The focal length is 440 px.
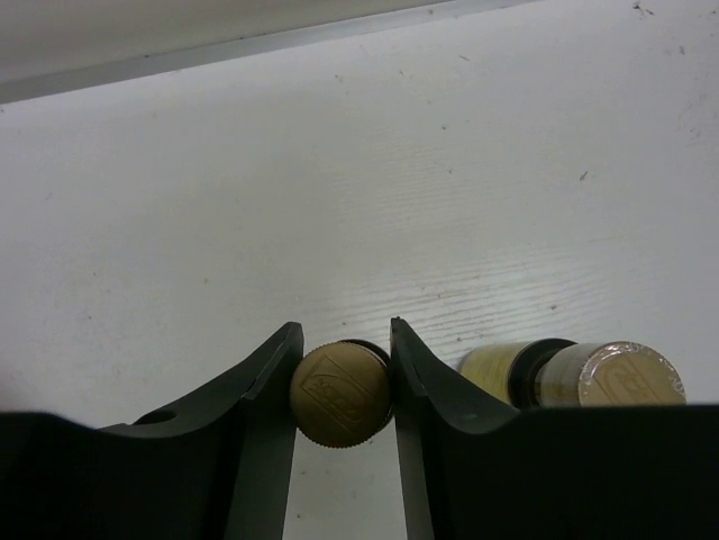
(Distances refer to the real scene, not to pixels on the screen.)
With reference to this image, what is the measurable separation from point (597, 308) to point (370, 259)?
14.2 cm

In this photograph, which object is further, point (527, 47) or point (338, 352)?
point (527, 47)

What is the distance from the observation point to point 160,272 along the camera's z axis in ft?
0.94

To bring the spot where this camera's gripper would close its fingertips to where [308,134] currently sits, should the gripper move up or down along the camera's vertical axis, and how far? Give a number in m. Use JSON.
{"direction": "up", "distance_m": 0.115}

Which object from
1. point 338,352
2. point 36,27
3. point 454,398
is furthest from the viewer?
point 36,27

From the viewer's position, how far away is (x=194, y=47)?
0.33 metres

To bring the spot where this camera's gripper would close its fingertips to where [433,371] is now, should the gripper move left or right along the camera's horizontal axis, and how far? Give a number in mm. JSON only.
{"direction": "right", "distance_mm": 21}

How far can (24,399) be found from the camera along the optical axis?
0.27 meters

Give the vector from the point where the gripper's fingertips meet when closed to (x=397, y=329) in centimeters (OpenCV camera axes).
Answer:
(1.6, -0.2, -1.2)

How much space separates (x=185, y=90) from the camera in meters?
0.32

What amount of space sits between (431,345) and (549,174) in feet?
0.45

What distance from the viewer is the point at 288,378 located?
0.12 metres

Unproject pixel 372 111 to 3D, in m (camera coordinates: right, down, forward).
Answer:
(0.008, -0.112, 0.305)

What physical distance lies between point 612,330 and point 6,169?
420mm

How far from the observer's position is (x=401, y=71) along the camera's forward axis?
0.31 meters

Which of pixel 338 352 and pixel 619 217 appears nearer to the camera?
pixel 338 352

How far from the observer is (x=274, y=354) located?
111mm

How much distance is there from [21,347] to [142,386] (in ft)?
0.28

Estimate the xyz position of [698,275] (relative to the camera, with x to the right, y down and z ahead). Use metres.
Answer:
(0.207, 0.001, 0.268)

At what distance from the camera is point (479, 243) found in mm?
280

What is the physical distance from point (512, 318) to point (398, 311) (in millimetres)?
70

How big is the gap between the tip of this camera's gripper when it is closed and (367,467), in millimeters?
139

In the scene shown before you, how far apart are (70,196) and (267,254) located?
148 millimetres

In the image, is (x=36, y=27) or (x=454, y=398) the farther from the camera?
(x=36, y=27)

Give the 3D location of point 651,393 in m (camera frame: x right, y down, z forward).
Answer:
(0.074, 0.030, 0.112)

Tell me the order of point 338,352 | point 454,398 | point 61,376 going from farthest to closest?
point 61,376 → point 338,352 → point 454,398

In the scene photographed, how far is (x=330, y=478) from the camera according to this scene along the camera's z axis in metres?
0.25
